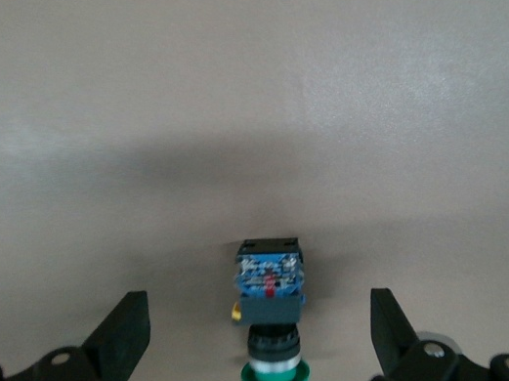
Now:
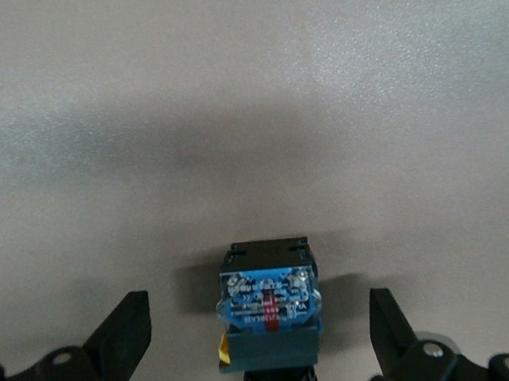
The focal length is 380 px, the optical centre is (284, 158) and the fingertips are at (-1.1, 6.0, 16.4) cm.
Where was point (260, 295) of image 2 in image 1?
[263, 272]
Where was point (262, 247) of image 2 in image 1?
[265, 242]
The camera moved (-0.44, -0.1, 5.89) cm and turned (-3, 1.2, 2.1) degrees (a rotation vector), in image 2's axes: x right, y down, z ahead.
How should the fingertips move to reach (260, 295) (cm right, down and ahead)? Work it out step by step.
Match in image 1: (263, 272)
Lens distortion: small
Corrected for the turn = (263, 272) rotated by (3, -1.2, -2.1) degrees = (259, 252)
Shift in y = 252 - 295 = -43 px
Pixels from centre = 252 - 158 = 94 px
Depth = (focal length × move down - pixels from centre × move ahead) / shift = (380 × (-0.1) - 94 × 5.89) / (-43) = (-38 - 553.66) / (-43) = -591.66 / (-43) = 13.8 cm
Right of the camera = (x - centre x) × depth / focal length = (260 - 284) × 13.8 / 380 = -0.9 cm
Down from the camera = (y - centre y) × depth / focal length = (295 - 158) × 13.8 / 380 = 5.0 cm
From the fingertips = (right, down, depth) - fingertips = (-0.9, 5.0, 13.8) - (-1.1, 6.0, 16.4) = (0.2, -1.0, -2.6) cm
Between the fingers? maybe
